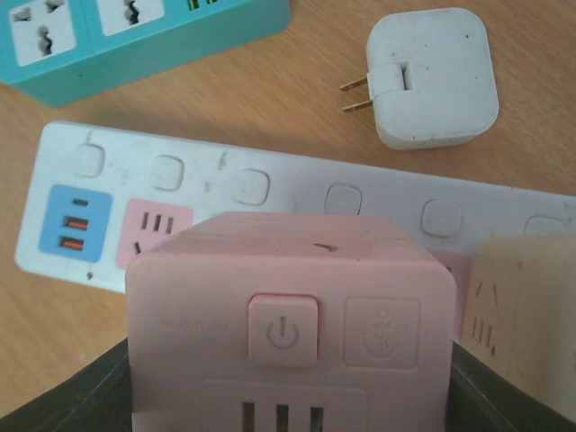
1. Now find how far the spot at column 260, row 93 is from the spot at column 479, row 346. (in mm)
about 158 millimetres
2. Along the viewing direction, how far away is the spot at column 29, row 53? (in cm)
about 18.2 centimetres
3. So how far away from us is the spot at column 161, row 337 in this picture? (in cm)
about 6.6 centimetres
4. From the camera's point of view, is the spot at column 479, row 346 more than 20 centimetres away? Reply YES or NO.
NO
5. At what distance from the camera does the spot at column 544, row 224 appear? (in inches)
about 5.7 inches
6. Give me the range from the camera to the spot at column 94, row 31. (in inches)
about 7.0 inches
